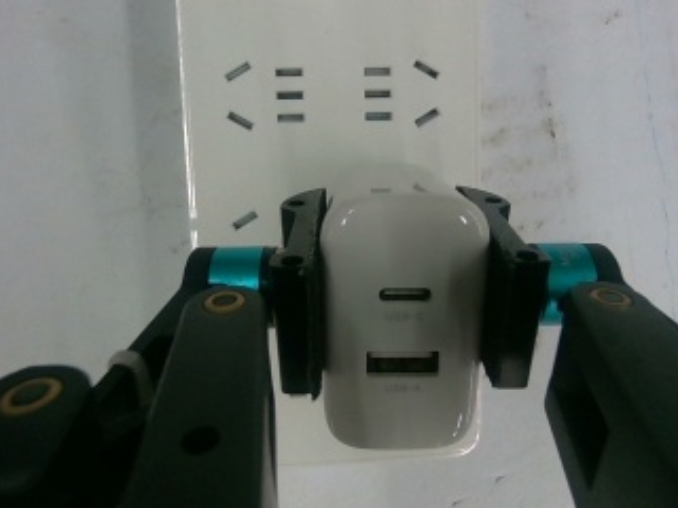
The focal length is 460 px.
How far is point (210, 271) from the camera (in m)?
0.093
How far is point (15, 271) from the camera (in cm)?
15.8
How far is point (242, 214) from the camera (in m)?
0.132
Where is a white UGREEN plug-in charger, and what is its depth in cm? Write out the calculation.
Location: (405, 229)
Opposite edges: (327, 307), (482, 307)
Size in pixels = 482 - 327 = 155 px
Actual size ≈ 3.3 cm
Distance from the camera = focal length * actual size / size in pixels = 460 * 3.3 / 155 = 9.8 cm
